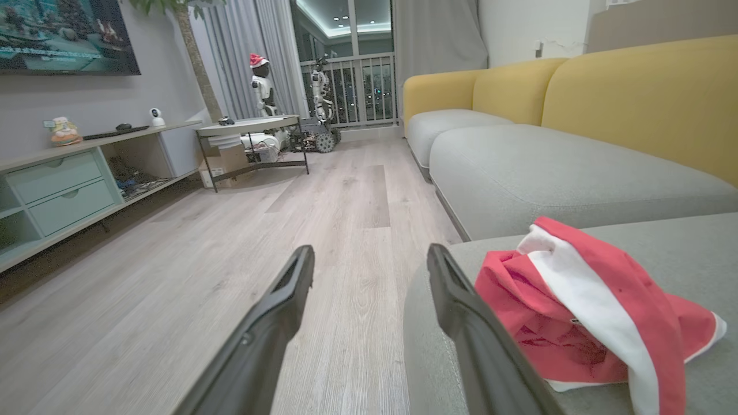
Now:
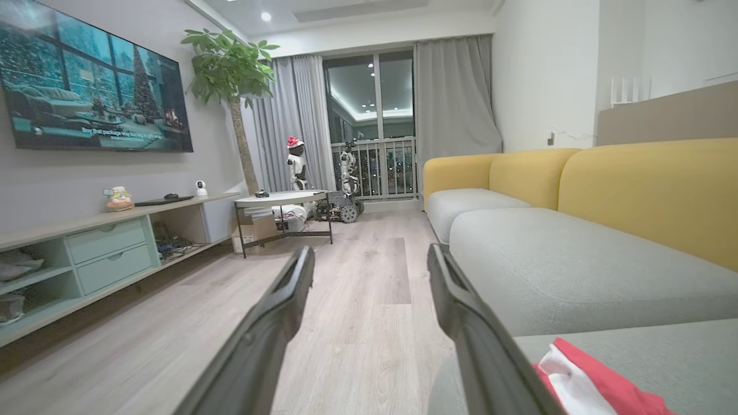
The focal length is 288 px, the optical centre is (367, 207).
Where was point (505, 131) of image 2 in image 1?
[490, 44]
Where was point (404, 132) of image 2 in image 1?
[382, 49]
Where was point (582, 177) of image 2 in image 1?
[568, 89]
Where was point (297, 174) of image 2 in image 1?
[265, 99]
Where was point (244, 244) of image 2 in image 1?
[214, 178]
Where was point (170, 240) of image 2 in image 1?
[131, 175]
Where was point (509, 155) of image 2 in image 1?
[494, 70]
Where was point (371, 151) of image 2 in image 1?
[346, 70]
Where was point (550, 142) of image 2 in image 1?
[538, 53]
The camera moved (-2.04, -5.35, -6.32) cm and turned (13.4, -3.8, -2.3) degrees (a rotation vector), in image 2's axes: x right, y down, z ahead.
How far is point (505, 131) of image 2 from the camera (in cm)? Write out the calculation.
In image 1: (490, 44)
Lens distortion: small
Without the rotation = (490, 44) rotated by (-13.4, 3.8, 2.3) degrees = (505, 125)
Disparity in y = 125 − 131 = -6 px, too small to triangulate
Depth by eye ≈ 321.6 cm
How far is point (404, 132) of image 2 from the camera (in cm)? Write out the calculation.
In image 1: (382, 49)
Lens distortion: small
Without the rotation = (382, 49) rotated by (-13.4, 3.8, 2.3) degrees = (404, 128)
Disparity in y = 128 − 132 = -4 px, too small to triangulate
Depth by eye ≈ 401.9 cm
